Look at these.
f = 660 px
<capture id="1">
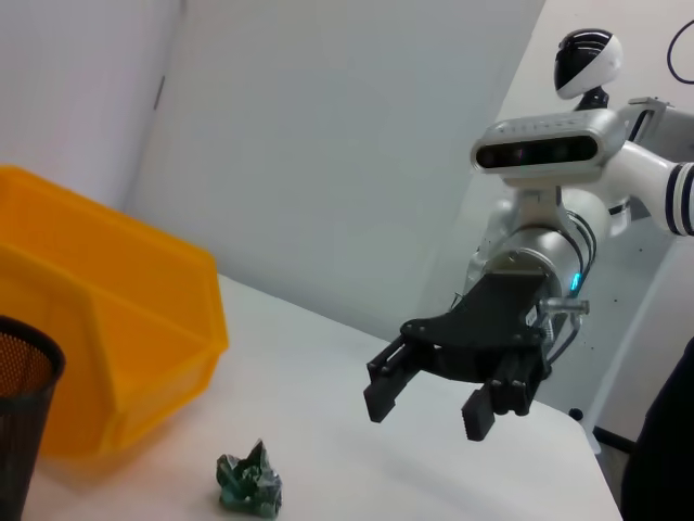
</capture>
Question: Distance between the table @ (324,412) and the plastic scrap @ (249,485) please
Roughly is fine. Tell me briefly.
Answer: The table @ (324,412) and the plastic scrap @ (249,485) are 18 centimeters apart.

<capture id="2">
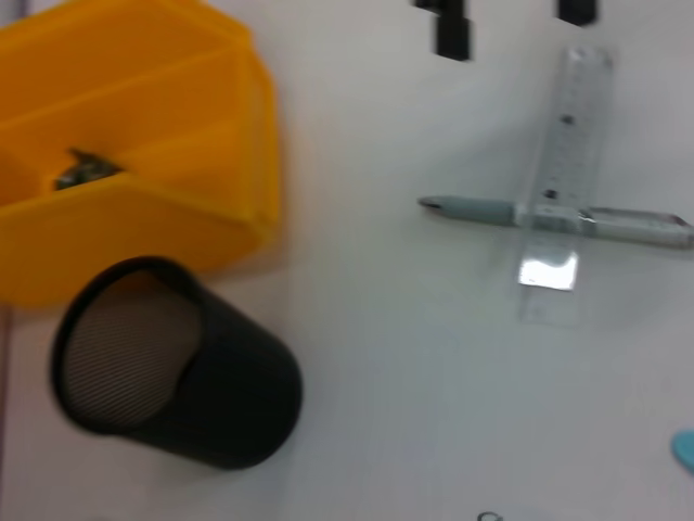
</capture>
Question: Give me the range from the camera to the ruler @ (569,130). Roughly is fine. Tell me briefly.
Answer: The ruler @ (569,130) lies at roughly 36 centimeters from the camera.

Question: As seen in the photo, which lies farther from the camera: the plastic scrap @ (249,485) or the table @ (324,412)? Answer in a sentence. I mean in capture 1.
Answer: Looking at the plastic scrap @ (249,485) and the table @ (324,412), the one further back is the table.

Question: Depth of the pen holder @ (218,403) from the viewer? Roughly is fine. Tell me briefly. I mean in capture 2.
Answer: The pen holder @ (218,403) is at a depth of 30 centimeters.

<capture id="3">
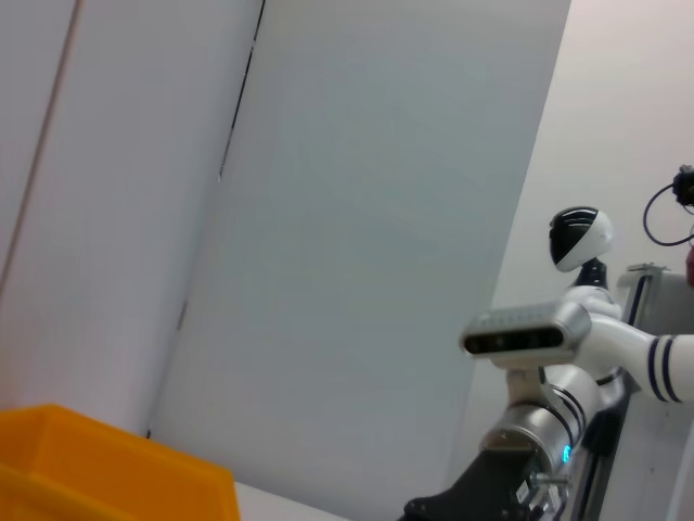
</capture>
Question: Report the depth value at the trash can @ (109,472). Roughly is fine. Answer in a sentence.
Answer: The range from the camera to the trash can @ (109,472) is 55 centimeters.

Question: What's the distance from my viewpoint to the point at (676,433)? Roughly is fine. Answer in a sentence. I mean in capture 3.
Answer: The distance from the camera to the point at (676,433) is 192 centimeters.

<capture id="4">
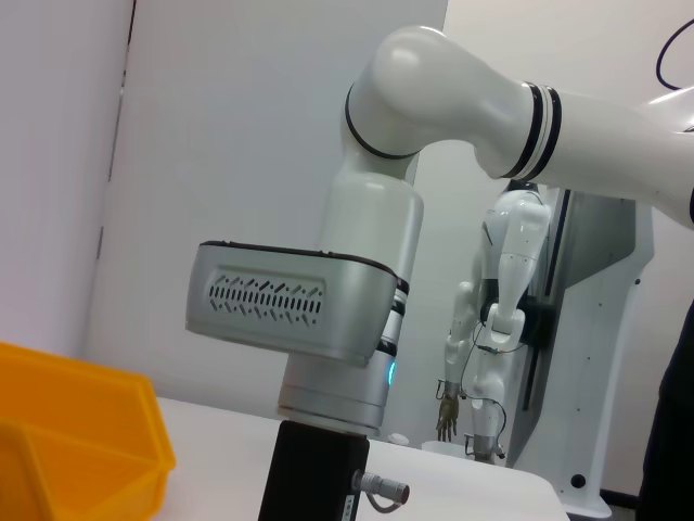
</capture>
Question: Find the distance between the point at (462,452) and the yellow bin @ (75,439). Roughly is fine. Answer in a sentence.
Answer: The point at (462,452) and the yellow bin @ (75,439) are 195 centimeters apart.

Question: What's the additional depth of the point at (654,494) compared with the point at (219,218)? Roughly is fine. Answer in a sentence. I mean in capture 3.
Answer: The additional distance from the camera to the point at (654,494), beyond the point at (219,218), is 101 centimeters.

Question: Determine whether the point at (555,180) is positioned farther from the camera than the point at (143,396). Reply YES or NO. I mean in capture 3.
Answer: YES.

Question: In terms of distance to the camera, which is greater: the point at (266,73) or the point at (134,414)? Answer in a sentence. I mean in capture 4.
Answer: Depth comparison of the point at (266,73) and the point at (134,414): the farther is the point at (266,73).

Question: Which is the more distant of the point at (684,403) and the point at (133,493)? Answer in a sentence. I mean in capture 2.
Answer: Of the point at (684,403) and the point at (133,493), the one with the larger depth is the point at (133,493).

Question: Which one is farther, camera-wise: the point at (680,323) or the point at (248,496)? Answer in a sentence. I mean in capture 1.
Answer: Of the point at (680,323) and the point at (248,496), the more distant from the viewpoint is the point at (680,323).

